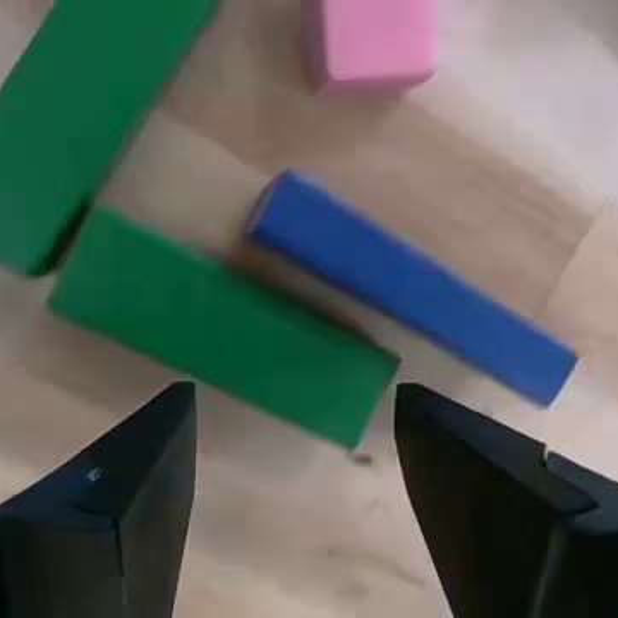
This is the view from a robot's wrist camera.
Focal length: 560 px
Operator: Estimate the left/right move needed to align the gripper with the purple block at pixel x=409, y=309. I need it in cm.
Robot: right: 2.3
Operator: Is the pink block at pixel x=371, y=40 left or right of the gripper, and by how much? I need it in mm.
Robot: right: 15
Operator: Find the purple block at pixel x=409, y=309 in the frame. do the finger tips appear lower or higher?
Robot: lower
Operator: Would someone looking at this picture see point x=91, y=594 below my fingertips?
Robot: yes
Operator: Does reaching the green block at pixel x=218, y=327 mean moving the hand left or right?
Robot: left
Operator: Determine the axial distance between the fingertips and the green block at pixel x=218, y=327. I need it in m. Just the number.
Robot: 0.019
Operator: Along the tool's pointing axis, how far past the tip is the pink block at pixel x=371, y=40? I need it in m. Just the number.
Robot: 0.043
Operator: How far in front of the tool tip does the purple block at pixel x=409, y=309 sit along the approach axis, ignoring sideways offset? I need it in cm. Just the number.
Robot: 2.1
